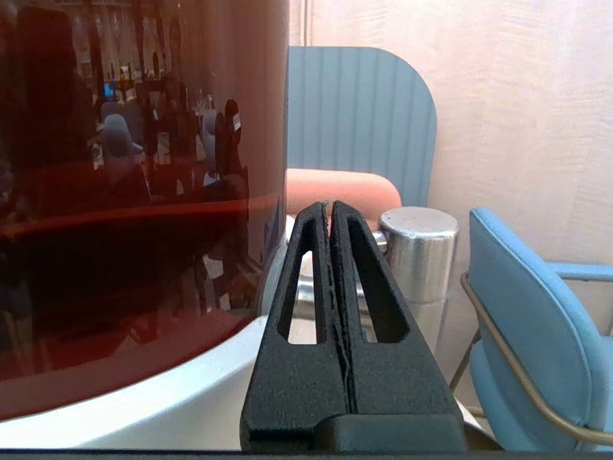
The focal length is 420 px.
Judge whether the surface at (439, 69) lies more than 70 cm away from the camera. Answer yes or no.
Yes
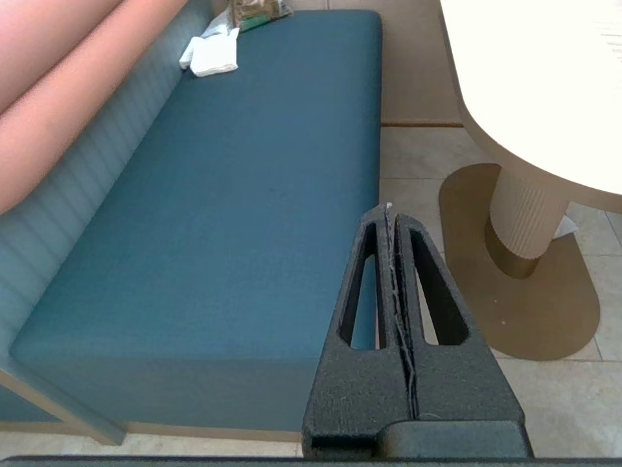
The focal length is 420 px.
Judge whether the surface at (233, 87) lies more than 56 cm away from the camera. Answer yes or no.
Yes
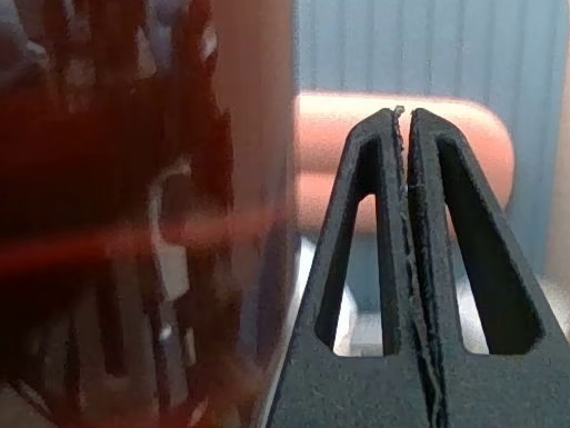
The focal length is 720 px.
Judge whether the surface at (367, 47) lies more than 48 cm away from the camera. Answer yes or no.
Yes
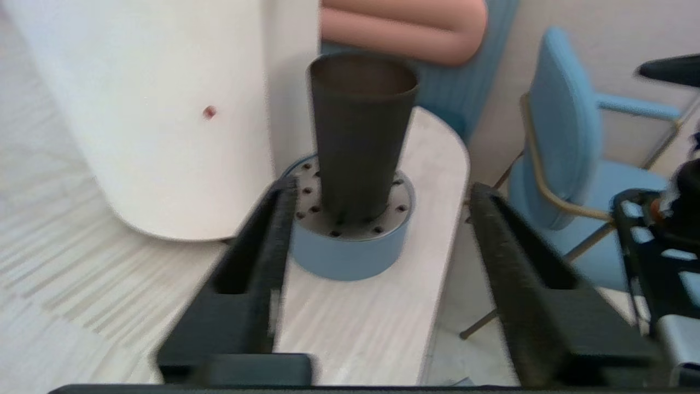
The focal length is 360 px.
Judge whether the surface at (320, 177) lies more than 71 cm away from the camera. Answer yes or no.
No
